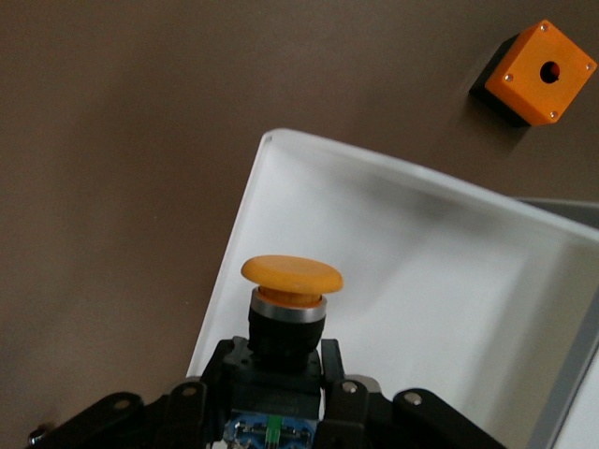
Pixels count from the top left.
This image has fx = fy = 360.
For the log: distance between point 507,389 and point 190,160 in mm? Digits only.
364
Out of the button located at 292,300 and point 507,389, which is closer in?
button located at 292,300
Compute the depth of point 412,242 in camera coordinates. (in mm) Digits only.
226
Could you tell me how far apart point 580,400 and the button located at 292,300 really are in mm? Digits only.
148
